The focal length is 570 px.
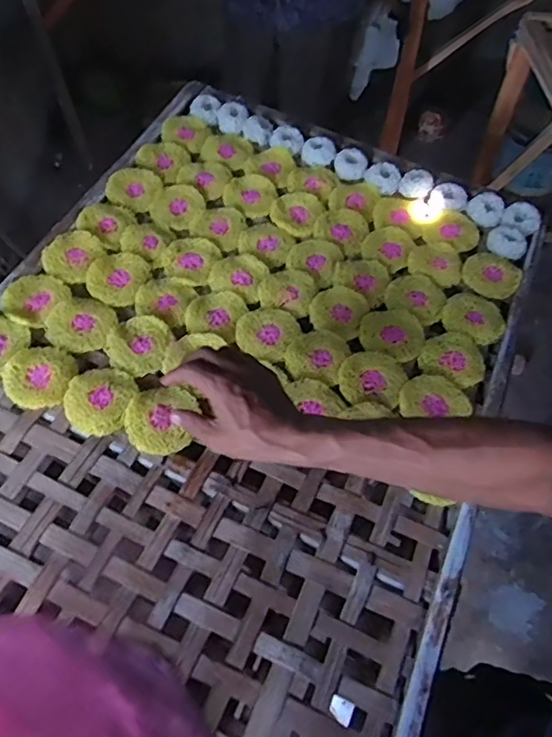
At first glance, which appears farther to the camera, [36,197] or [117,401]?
[36,197]

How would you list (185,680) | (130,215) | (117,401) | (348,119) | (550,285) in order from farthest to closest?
(348,119) > (550,285) > (130,215) > (117,401) > (185,680)

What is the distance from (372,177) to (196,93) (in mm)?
318

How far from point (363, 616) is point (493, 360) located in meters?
0.334

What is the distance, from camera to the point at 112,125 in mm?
2338

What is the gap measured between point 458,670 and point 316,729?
1034 millimetres

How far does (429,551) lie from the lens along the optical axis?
0.550m

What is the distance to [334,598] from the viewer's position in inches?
20.85

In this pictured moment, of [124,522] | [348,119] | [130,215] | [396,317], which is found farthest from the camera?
[348,119]

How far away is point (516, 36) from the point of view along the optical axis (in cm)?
100.0

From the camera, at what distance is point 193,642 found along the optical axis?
1.671 ft

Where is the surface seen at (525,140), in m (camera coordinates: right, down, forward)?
(0.821, -0.750, 1.889)

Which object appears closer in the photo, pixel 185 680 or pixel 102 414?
pixel 185 680

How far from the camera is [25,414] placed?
61.0cm

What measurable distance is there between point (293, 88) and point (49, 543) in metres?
1.725

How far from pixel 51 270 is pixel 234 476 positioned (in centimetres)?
35.6

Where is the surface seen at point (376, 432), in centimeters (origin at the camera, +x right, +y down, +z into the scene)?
(8.5, 5.4, 48.5)

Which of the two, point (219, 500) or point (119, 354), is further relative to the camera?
point (119, 354)

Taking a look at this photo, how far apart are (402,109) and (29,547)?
80.17 inches

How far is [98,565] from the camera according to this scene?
1.776 ft

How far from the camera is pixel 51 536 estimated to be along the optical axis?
54.9cm

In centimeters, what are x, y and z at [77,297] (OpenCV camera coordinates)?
(-24.0, -8.6, 69.0)

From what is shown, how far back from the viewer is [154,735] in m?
0.467
